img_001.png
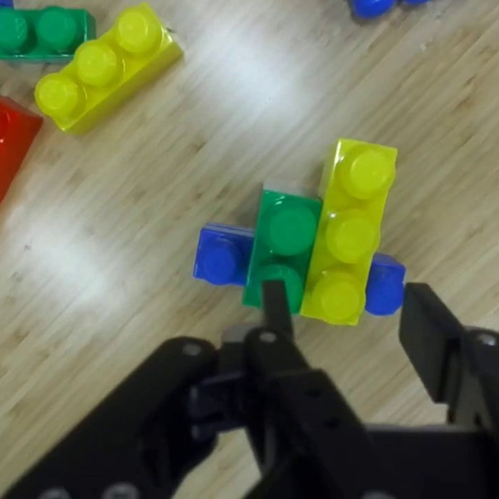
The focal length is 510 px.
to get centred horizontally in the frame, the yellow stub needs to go left.
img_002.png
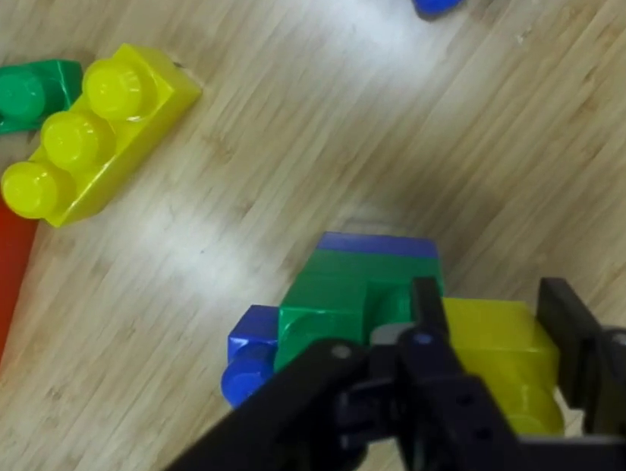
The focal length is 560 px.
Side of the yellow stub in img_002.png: left.
